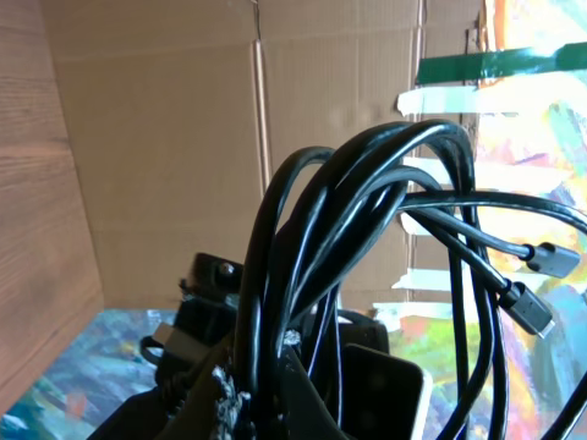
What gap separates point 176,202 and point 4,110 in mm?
365

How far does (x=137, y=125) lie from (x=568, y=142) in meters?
0.87

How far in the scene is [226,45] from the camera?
2.538 feet

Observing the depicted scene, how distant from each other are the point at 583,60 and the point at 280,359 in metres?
0.94

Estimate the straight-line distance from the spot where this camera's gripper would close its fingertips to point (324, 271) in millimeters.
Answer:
27

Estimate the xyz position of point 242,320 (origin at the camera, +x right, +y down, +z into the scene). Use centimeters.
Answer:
(-1.1, 2.2, 8.5)

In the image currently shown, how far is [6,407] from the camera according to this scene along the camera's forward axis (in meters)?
0.64

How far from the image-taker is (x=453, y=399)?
39.83 inches

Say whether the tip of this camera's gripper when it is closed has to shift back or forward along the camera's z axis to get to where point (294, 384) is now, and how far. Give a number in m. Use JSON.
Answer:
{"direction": "back", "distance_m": 0.024}

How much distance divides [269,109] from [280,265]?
2.480 ft

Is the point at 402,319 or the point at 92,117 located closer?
the point at 92,117

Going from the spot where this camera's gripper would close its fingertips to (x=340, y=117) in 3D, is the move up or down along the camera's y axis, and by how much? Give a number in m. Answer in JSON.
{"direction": "up", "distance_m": 0.239}

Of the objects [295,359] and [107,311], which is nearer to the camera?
[295,359]

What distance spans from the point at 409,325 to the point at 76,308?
0.76m

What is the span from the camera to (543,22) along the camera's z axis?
0.76 metres

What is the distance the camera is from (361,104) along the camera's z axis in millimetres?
803

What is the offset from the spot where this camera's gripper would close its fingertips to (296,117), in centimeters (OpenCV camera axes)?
(1.3, -24.1, 71.7)

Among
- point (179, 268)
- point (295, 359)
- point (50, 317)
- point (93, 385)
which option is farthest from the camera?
point (93, 385)

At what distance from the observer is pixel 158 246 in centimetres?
91.3

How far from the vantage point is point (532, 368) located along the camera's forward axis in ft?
3.25

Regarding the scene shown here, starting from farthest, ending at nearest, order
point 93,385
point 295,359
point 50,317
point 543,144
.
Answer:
point 93,385 > point 543,144 > point 50,317 > point 295,359

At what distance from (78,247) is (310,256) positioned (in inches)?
35.90

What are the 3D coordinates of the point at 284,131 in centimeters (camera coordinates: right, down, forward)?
(-2.0, -18.2, 82.1)

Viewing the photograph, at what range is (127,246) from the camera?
91.7 centimetres

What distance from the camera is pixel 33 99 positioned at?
2.402ft

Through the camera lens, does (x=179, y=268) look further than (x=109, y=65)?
Yes

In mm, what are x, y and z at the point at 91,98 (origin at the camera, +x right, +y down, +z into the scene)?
(-432, -260, 814)
